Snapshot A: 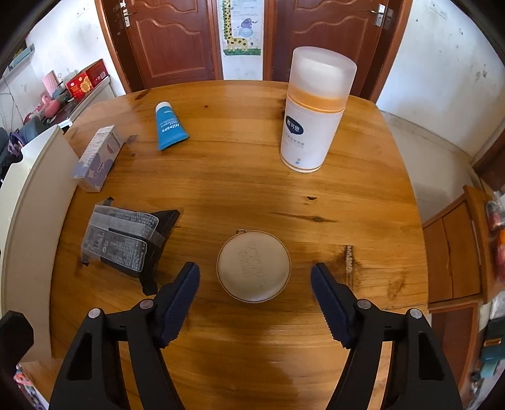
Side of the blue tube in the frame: left.
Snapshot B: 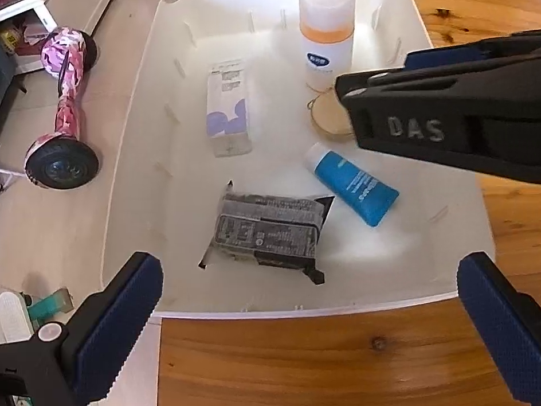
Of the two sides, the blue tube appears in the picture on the right.
